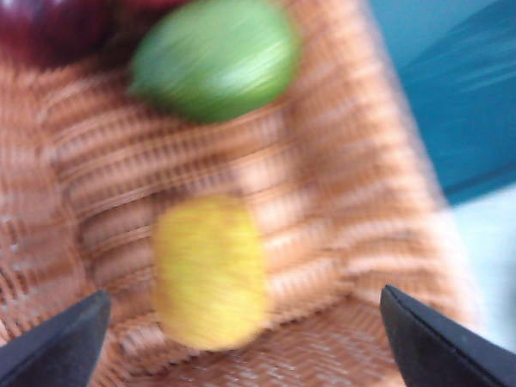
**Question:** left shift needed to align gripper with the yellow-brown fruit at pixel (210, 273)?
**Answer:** Yes

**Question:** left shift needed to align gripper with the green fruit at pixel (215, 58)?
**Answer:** Yes

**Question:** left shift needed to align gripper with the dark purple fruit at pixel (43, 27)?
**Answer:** Yes

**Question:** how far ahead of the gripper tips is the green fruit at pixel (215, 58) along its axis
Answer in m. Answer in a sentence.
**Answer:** Ignoring sideways offset, the green fruit at pixel (215, 58) is ahead of the fingertips along the approach axis by 0.086 m.

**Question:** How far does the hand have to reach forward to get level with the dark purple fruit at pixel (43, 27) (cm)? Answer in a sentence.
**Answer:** Counting only the direction the gripper points, the dark purple fruit at pixel (43, 27) is ahead of the jaw tips by 8.4 cm.

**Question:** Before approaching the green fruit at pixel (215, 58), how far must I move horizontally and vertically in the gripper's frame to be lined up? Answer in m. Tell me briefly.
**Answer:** It's 0.015 m left and 0.071 m up.

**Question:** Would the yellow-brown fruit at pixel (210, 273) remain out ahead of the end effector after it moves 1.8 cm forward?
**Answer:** Yes

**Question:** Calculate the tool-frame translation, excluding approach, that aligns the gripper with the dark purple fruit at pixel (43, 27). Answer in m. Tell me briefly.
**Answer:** It's 0.090 m left and 0.084 m up.

